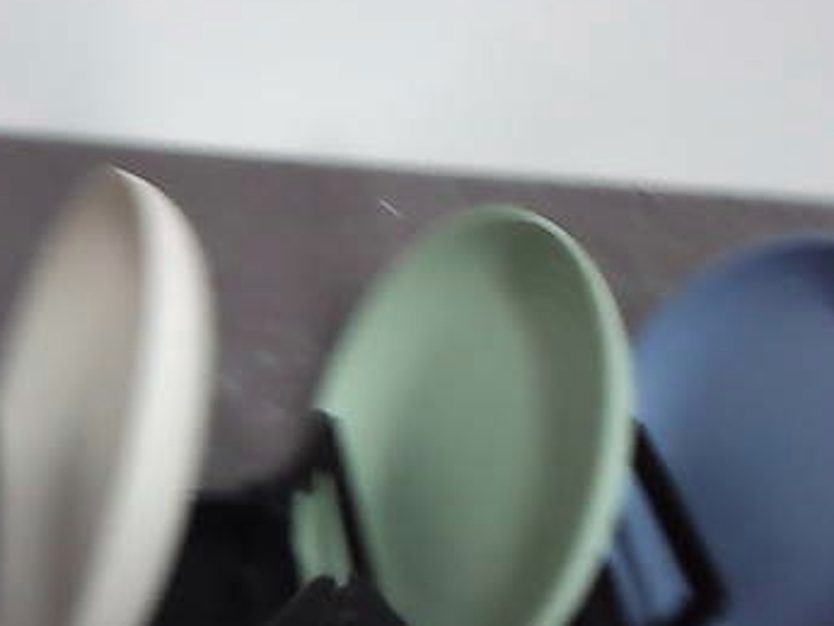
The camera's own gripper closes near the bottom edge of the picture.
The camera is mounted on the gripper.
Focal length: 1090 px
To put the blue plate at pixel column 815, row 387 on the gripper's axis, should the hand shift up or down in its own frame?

Move down.

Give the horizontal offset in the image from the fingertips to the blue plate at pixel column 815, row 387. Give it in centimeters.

From here, 20.9 centimeters right.

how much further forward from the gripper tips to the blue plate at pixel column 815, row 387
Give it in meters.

Around 0.338 meters forward.

